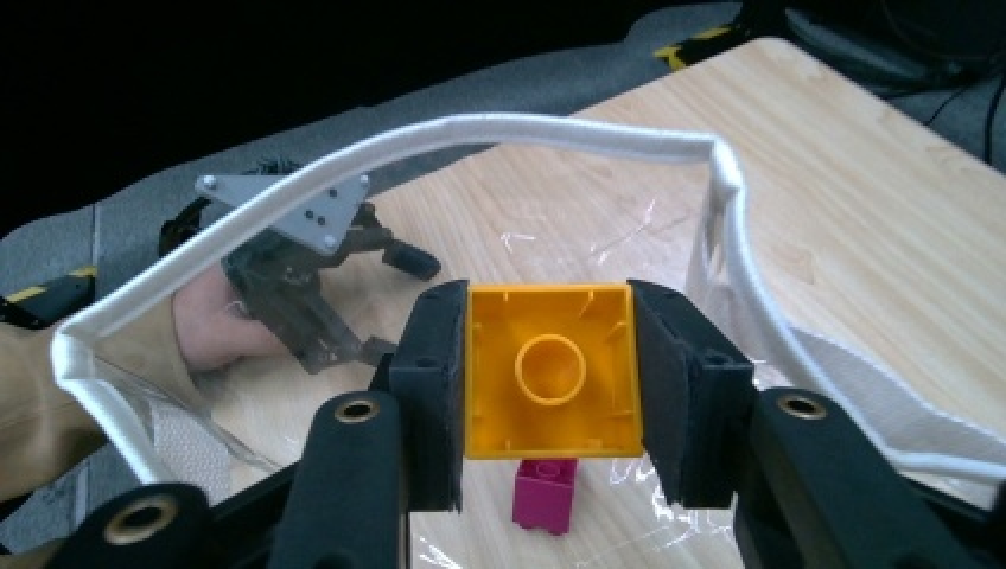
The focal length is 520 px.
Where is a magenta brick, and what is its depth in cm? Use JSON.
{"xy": [546, 491], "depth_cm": 27.9}
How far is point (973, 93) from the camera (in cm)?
130.7
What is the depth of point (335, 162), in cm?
17.0
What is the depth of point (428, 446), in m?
0.07
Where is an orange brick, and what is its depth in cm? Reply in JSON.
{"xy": [549, 368], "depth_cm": 9.8}
